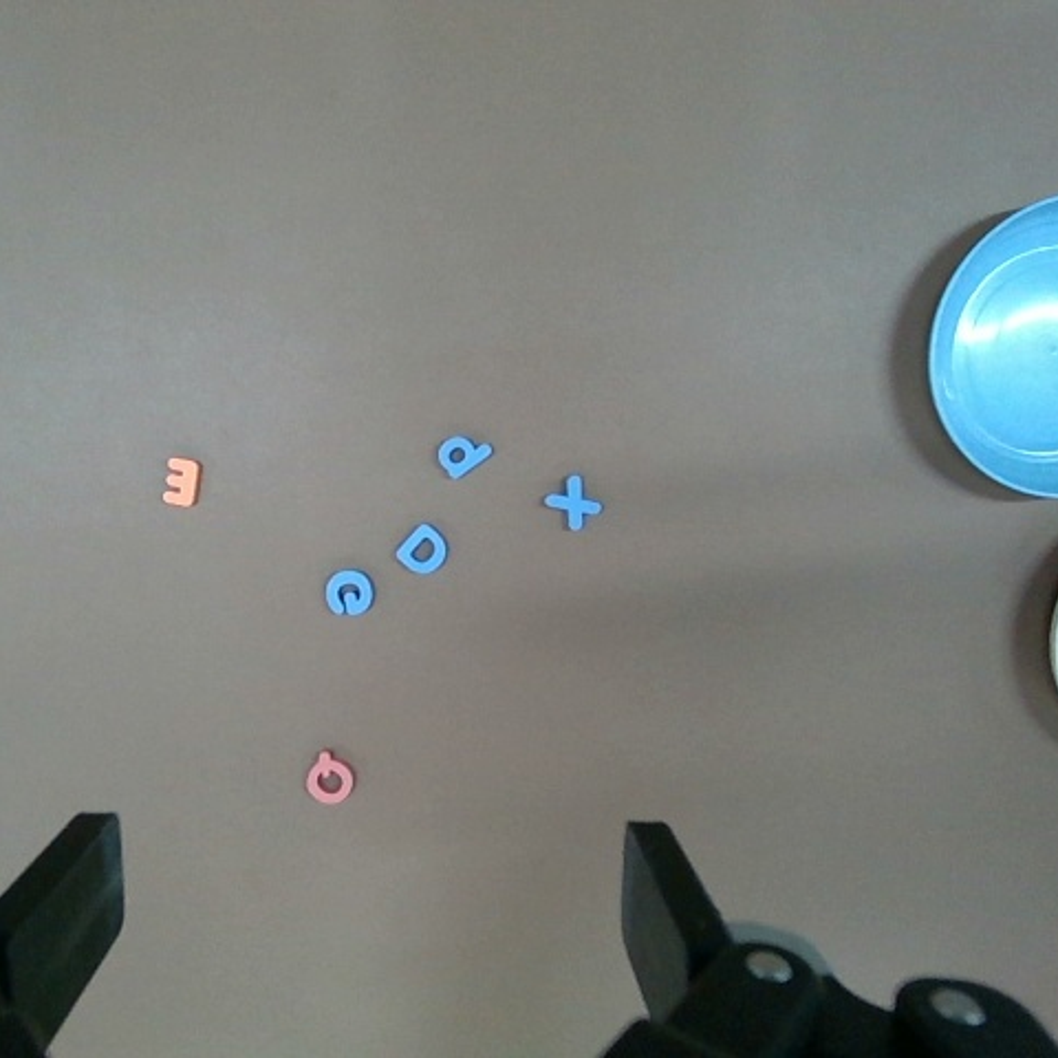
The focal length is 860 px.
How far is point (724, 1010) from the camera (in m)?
0.097
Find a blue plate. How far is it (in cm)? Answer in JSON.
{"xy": [1030, 318], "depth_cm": 57.5}
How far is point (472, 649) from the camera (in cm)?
61.0
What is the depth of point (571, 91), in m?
0.561
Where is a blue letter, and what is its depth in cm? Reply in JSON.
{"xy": [424, 534], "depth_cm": 59.6}
